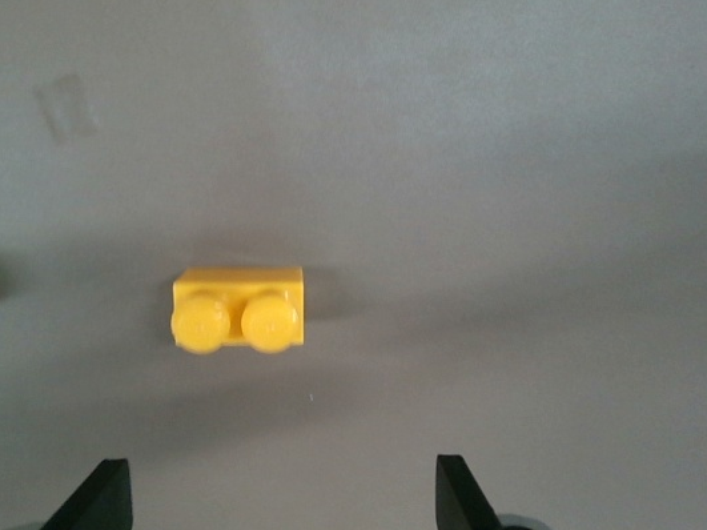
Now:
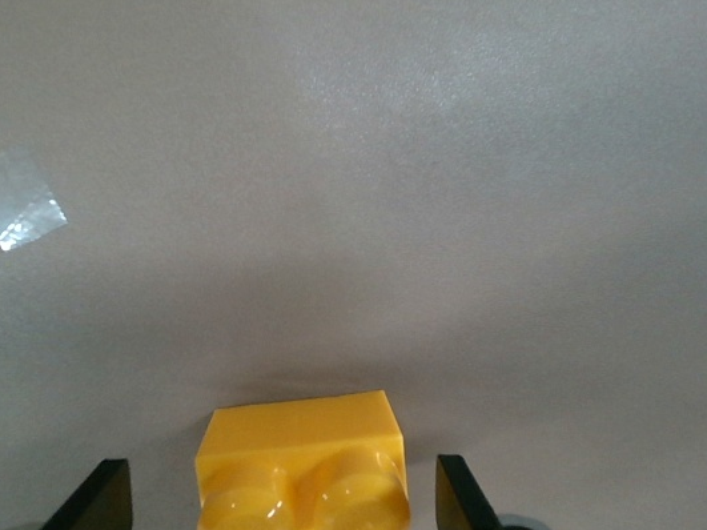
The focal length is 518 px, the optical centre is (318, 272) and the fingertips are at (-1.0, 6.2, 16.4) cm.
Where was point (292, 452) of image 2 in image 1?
[234, 288]
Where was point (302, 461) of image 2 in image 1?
[239, 293]
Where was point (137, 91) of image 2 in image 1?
[156, 47]
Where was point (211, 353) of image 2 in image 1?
[189, 228]
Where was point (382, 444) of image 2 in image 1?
[290, 287]
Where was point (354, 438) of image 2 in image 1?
[273, 282]
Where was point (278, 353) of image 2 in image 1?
[234, 233]
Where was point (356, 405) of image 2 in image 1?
[280, 271]
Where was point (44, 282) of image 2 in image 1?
[81, 168]
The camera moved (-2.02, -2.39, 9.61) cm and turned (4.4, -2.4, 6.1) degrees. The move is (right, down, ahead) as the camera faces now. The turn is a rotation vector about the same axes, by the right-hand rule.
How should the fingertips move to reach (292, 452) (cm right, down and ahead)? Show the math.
Same point in image 1: (234, 288)
Lens distortion: small
Corrected for the turn = (234, 288) rotated by (-4.4, 2.4, -6.1) degrees = (260, 335)
Shift in y = 335 - 452 = -117 px
Pixels from centre = 335 - 272 = 63 px
Depth = (focal length · move down - pixels from centre · move ahead) / shift = (518 · (-2.39) - 63 · 9.61) / (-117) = (-1238.02 - 605.43) / (-117) = -1843.45 / (-117) = 15.8 cm
Right of the camera = (x - centre x) · depth / focal length = (292 - 318) · 15.8 / 518 = -0.8 cm
Down from the camera = (y - centre y) · depth / focal length = (452 - 272) · 15.8 / 518 = 5.5 cm
From the fingertips = (right, down, depth) - fingertips = (-0.8, 5.5, 15.8) - (-1.0, 6.2, 16.4) = (0.2, -0.7, -0.6) cm
Between the fingers? yes
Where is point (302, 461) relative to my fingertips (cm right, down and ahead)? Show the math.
Same point in image 1: (239, 293)
Lens distortion: small
Corrected for the turn = (239, 293) rotated by (-4.4, 2.4, -6.1) degrees = (265, 340)
Shift in y = 340 - 461 = -121 px
Pixels from centre = 340 - 272 = 68 px
Depth = (focal length · move down - pixels from centre · move ahead) / shift = (518 · (-2.39) - 68 · 9.61) / (-121) = (-1238.02 - 653.48) / (-121) = -1891.5 / (-121) = 15.6 cm
Right of the camera = (x - centre x) · depth / focal length = (302 - 318) · 15.6 / 518 = -0.5 cm
Down from the camera = (y - centre y) · depth / focal length = (461 - 272) · 15.6 / 518 = 5.7 cm
From the fingertips = (right, down, depth) - fingertips = (-0.5, 5.7, 15.6) - (-1.0, 6.2, 16.4) = (0.5, -0.5, -0.8) cm
Between the fingers? yes
